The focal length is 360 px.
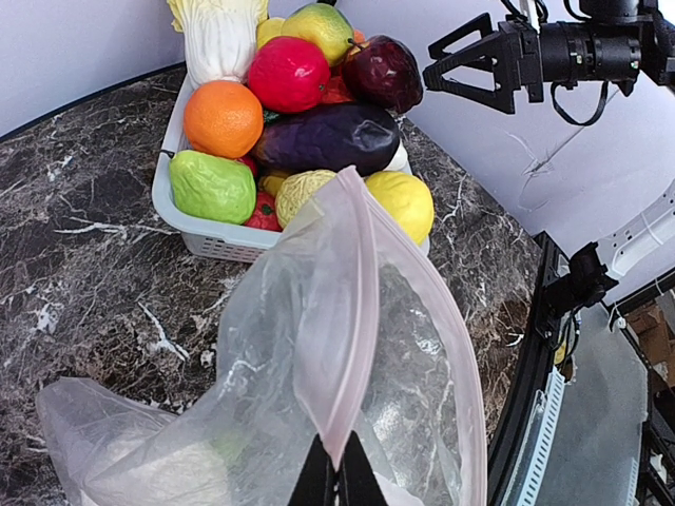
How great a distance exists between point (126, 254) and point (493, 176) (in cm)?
73.3

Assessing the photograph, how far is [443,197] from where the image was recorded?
1.987ft

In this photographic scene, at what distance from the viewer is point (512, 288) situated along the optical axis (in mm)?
563

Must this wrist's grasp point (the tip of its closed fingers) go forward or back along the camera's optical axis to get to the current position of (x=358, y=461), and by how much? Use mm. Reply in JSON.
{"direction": "back", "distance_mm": 19}

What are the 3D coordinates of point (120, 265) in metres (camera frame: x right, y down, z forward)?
(-0.204, 0.011, 0.316)

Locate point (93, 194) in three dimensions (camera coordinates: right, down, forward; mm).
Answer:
(-258, -65, 336)

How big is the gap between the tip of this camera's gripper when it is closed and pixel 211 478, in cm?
20.6

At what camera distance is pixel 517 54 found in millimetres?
222

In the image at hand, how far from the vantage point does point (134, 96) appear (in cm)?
43.0

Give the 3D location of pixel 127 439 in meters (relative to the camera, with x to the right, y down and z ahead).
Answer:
(-0.160, 0.147, 0.231)

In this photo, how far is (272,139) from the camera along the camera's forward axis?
0.321 m

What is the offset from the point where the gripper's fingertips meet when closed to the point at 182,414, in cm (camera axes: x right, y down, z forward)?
(-12.5, 8.1, 17.6)

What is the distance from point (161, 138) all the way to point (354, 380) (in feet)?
1.426

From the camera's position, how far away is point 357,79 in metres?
0.307

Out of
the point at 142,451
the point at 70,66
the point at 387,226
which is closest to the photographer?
the point at 387,226

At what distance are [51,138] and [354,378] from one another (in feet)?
1.530

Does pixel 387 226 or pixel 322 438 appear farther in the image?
pixel 387 226

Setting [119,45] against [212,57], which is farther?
[119,45]

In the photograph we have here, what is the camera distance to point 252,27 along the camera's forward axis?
319mm

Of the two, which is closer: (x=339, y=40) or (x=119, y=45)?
(x=339, y=40)

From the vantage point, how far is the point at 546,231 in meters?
0.735

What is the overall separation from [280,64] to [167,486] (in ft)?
1.183

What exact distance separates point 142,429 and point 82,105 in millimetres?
414

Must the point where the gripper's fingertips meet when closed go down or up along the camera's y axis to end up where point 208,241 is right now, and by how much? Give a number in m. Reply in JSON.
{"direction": "up", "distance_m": 0.065}

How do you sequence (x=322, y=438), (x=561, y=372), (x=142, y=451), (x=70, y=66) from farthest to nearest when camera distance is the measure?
(x=561, y=372) > (x=70, y=66) > (x=142, y=451) > (x=322, y=438)

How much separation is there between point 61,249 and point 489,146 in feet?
2.560

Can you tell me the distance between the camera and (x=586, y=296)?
49.5 centimetres
